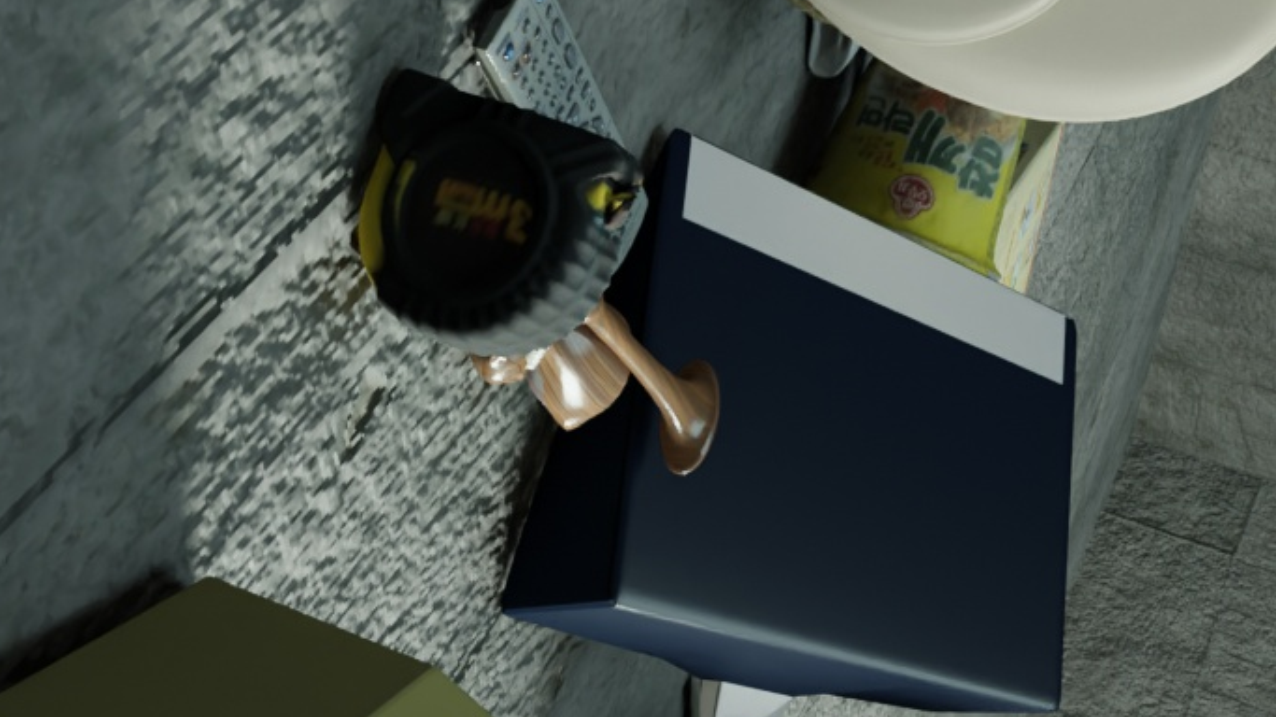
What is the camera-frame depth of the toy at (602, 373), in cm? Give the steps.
Edge pixels: (487, 357), (684, 475)
Real size across the view ≈ 7.1 cm
Apparent size = √((684 - 487)² + (475 - 357)²) = 230 px
Focal length ≈ 1710 px
Depth = focal length × real size / apparent size = 1710 × 7.1 / 230 = 52.8 cm
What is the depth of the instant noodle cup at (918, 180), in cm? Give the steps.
Edge pixels: (833, 129), (1005, 201)
Real size across the view ≈ 8.3 cm
Apparent size = √((1005 - 833)² + (201 - 129)²) = 186 px
Depth = focal length × real size / apparent size = 1710 × 8.3 / 186 = 76.3 cm
